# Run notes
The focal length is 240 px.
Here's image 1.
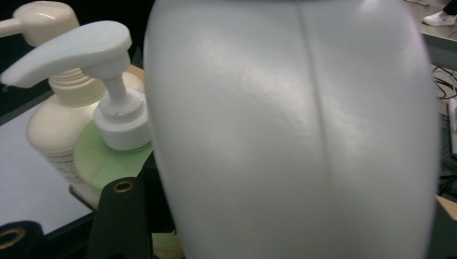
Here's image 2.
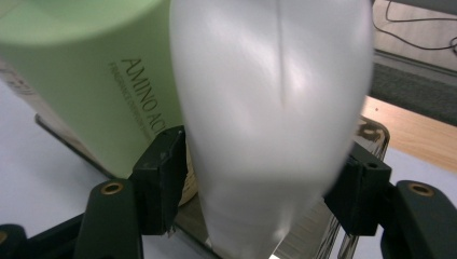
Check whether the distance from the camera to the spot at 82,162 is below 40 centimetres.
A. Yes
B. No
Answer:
A
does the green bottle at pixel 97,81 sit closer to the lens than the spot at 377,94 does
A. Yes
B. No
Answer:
A
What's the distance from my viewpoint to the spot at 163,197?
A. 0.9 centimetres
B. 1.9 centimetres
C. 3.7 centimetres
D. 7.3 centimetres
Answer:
D
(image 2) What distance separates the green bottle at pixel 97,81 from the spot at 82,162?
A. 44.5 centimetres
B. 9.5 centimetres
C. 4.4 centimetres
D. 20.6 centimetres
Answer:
D
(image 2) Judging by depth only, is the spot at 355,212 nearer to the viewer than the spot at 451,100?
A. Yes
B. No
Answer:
A
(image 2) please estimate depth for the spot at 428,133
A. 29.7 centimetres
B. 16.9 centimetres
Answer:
A
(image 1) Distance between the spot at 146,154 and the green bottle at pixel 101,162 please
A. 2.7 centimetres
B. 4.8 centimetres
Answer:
A
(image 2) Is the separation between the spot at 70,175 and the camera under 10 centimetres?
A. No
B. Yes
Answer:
A
